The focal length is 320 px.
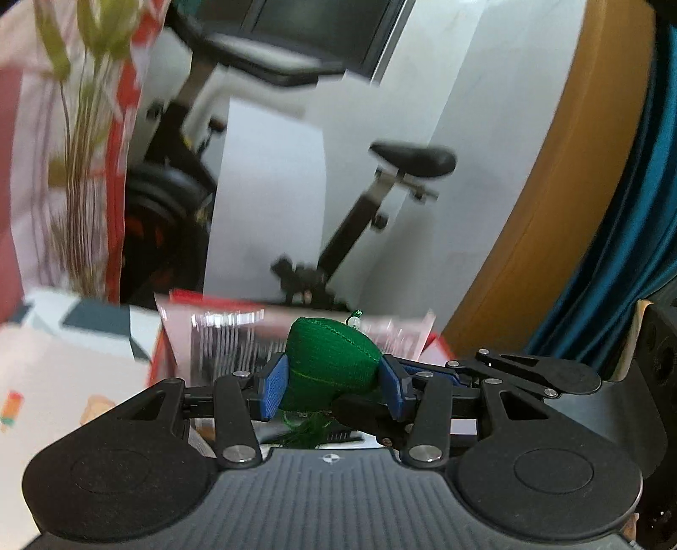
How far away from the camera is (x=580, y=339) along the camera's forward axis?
25.62 inches

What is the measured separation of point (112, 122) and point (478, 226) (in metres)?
0.823

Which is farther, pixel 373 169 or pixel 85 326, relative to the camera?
pixel 373 169

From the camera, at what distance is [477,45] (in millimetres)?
756

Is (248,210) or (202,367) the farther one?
(248,210)

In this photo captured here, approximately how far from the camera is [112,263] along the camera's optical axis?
55.6cm

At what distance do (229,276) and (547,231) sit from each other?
775 mm

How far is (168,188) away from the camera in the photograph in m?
0.655

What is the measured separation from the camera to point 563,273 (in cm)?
68.2

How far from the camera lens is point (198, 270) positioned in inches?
30.86

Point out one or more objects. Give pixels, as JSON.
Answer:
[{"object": "clear box", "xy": [229, 334]}]

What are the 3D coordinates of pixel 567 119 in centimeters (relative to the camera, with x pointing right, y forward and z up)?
(49.0, 46.4, 34.7)

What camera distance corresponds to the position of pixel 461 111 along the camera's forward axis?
2.725 ft

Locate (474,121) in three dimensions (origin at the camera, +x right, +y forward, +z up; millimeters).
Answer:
(403, 763, 469)

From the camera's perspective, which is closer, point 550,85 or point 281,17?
point 550,85

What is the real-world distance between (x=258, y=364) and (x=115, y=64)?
0.506 m

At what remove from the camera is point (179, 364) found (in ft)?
0.679

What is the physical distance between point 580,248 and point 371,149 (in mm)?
617
